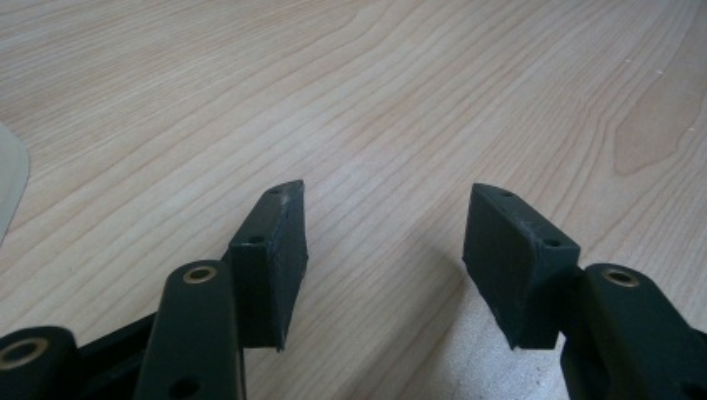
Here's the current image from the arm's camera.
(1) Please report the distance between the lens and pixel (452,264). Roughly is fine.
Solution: It's roughly 0.11 m from the lens.
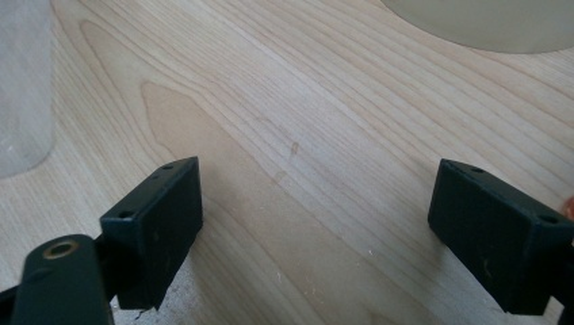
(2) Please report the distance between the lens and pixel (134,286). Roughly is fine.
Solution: It's roughly 0.06 m from the lens.
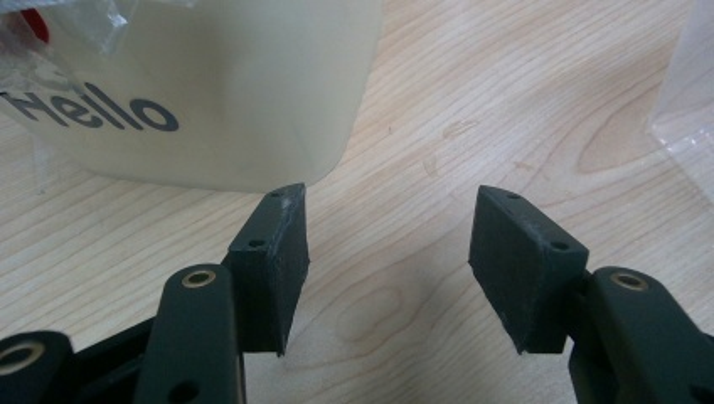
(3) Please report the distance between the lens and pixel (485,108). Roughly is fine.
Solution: It's roughly 0.16 m from the lens.
